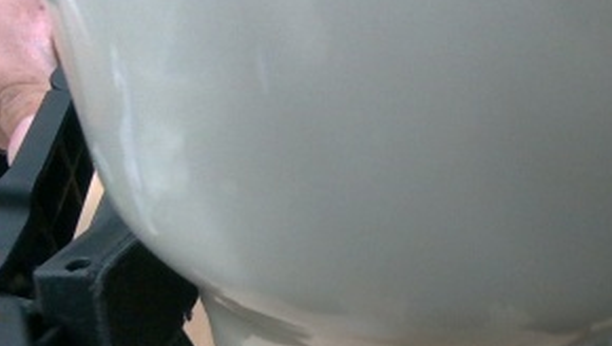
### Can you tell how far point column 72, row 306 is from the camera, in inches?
2.5

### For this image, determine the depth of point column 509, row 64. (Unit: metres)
0.039

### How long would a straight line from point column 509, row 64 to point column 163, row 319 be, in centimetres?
6.5

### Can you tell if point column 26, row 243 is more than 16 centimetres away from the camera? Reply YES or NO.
NO

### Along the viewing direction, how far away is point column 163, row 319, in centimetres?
7.7

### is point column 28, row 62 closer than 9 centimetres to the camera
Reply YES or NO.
NO

